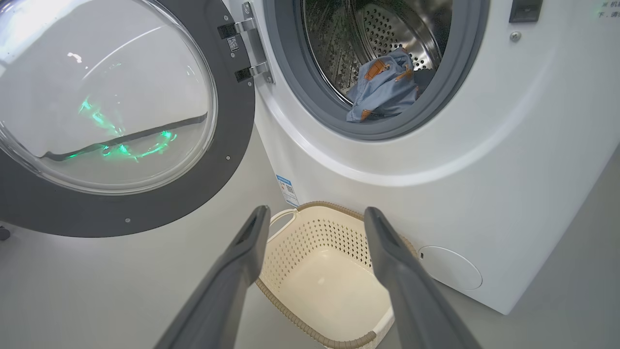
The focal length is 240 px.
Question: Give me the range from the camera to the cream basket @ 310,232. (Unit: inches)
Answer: 21.2

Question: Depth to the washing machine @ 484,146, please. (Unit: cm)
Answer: 25.0

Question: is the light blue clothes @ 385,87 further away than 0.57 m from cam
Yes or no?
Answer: No

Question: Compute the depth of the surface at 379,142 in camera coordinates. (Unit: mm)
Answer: 365

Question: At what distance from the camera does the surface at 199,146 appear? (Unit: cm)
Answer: 44.0

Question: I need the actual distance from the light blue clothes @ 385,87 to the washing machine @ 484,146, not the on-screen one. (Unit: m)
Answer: 0.176

